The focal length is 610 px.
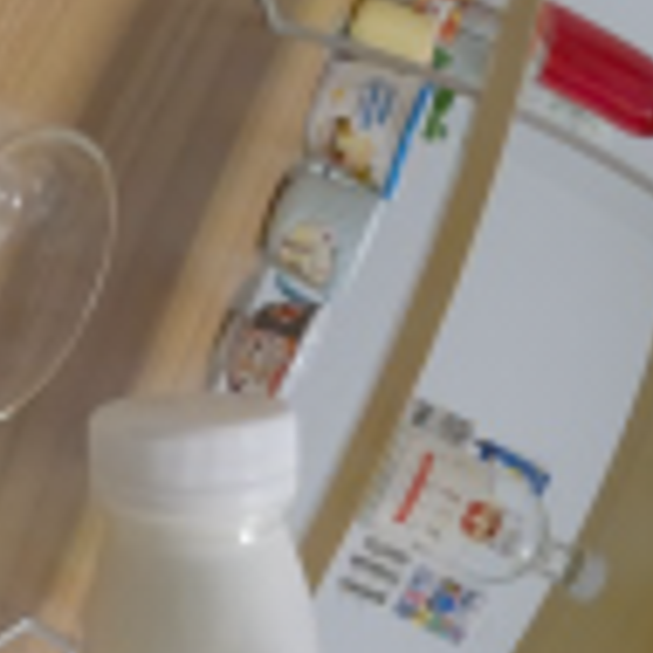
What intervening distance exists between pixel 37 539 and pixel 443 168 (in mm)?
1958

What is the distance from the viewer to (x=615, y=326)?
1.99m

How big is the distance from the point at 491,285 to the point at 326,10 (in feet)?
5.30

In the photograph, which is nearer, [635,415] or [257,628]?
[257,628]

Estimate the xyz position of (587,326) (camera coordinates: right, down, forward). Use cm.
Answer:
(93.7, -3.2, 199.5)

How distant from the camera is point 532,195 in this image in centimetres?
204.1

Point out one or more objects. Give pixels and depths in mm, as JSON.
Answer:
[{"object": "white milk bottle", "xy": [202, 649], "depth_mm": 84}]

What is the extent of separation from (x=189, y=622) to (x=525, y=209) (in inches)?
84.31

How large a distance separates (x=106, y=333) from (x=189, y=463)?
272mm

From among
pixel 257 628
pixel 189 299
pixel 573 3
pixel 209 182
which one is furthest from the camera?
pixel 573 3

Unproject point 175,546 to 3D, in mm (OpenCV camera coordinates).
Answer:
(-23, 34, 87)

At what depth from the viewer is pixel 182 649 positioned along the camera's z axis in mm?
84

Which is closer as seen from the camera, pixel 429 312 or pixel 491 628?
pixel 429 312

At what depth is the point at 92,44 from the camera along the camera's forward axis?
0.697ft

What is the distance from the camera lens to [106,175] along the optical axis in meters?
0.12

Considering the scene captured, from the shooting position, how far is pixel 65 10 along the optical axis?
7.28 inches

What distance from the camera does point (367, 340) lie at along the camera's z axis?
202.3 centimetres

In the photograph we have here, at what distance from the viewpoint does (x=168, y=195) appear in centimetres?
34.6
